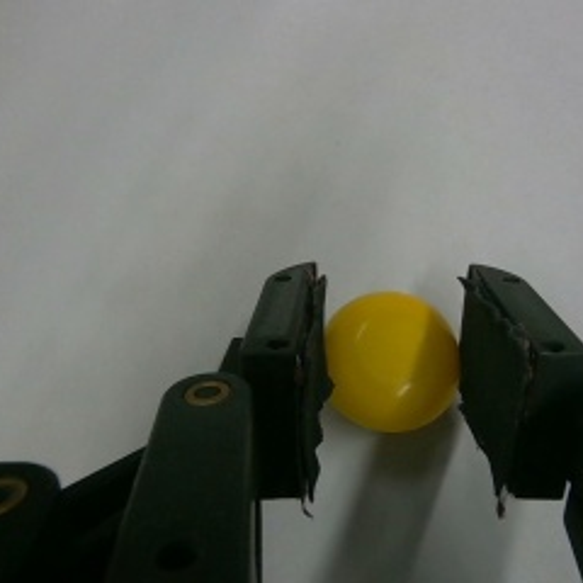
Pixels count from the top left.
[request] narrower than 51 mm, the yellow disc? Answer yes or no.
[reply] yes
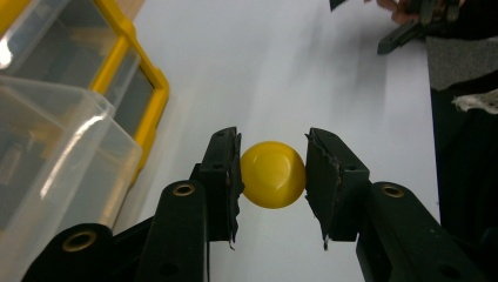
[request] narrower than 9.4 mm, the yellow ball? Answer yes or no.
[reply] no
